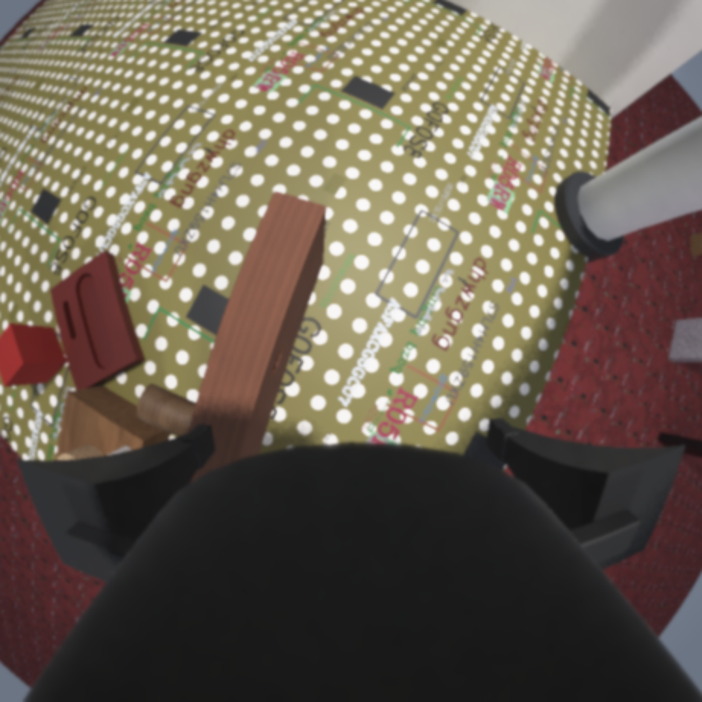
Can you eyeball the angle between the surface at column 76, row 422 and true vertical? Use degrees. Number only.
90
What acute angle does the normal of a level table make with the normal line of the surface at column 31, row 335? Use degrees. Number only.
90
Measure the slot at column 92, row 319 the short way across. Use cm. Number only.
2.2
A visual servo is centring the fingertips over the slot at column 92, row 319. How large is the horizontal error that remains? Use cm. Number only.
19.9
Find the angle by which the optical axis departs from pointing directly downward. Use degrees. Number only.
5
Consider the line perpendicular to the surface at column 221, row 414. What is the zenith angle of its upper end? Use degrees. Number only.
0
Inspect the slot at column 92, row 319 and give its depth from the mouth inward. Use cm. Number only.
0.6
